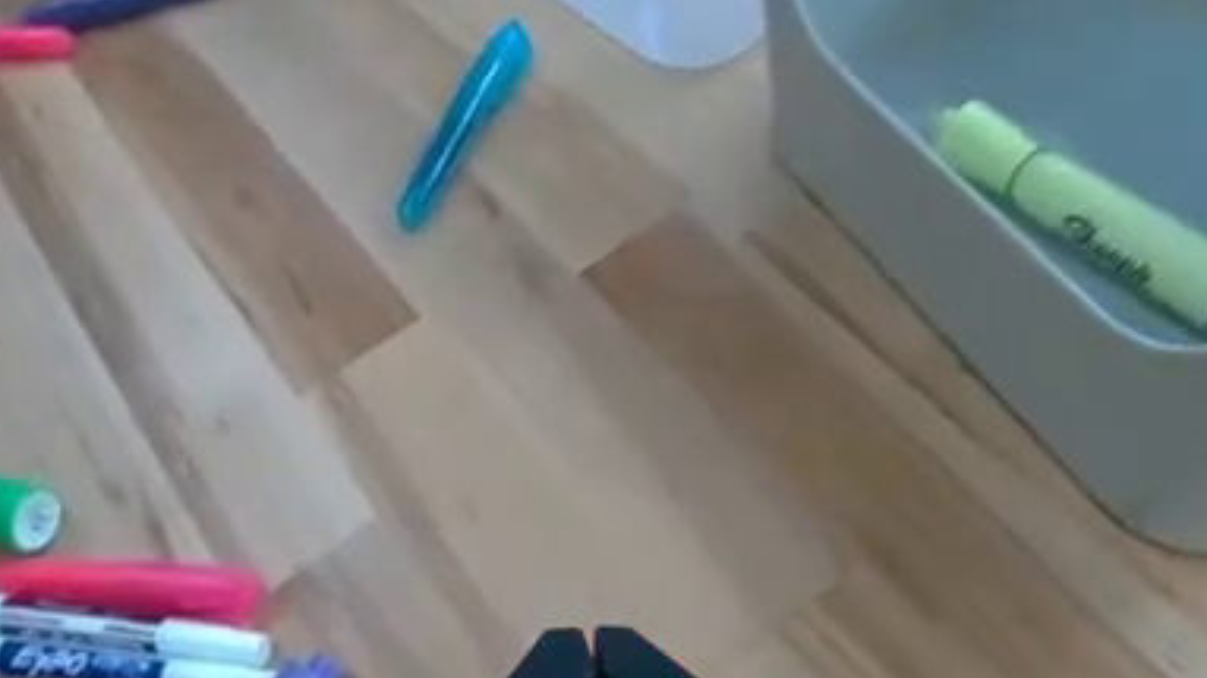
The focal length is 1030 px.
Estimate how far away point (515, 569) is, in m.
0.26
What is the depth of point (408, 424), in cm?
28.9
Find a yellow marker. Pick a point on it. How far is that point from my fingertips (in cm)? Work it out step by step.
Where the fingertips would meet: at (597, 670), depth ≈ 10.9 cm
Yellow marker: at (1161, 241), depth ≈ 24.5 cm
Forward = object depth − fingertip depth = 24.5 − 10.9 = 13.6 cm
Right of the fingertips ≈ 14.9 cm
Down from the fingertips ≈ -8.0 cm
Distance = √(forward² + right² + down²) = √(13.6² + 14.9² + (-8.0)²) = 21.7 cm
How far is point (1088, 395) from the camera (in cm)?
22.0
